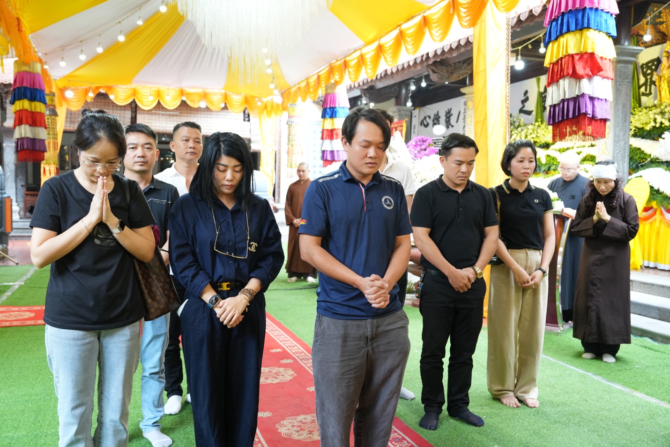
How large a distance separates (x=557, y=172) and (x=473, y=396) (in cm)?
583

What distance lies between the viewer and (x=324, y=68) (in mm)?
8703

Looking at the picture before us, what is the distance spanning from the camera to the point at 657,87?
691 centimetres

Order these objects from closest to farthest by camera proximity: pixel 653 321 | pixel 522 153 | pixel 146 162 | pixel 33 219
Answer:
1. pixel 33 219
2. pixel 146 162
3. pixel 522 153
4. pixel 653 321

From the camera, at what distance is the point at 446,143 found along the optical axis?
107 inches

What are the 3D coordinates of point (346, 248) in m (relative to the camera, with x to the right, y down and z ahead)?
(0.04, 0.09, 1.84)

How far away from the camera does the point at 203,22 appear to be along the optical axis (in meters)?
6.35

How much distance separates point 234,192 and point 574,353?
330cm

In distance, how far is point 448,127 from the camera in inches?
461

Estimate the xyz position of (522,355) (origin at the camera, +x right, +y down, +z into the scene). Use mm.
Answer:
(1110, 781, 3086)

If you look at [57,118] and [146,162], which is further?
[57,118]

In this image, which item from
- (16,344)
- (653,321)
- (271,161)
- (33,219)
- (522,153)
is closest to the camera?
(33,219)

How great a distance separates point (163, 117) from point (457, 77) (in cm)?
845

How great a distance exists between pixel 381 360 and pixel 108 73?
991cm

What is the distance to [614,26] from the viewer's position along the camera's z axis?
3.79m

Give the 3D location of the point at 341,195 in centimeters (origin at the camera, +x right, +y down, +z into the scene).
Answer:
(2, -10, 186)

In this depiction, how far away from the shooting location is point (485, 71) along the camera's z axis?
15.7 feet

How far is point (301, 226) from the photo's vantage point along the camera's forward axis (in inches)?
75.0

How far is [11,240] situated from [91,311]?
10.6 meters

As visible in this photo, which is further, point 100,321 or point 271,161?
point 271,161

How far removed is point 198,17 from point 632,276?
5863mm

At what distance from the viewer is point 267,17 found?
6219mm

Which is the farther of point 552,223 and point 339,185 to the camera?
point 552,223
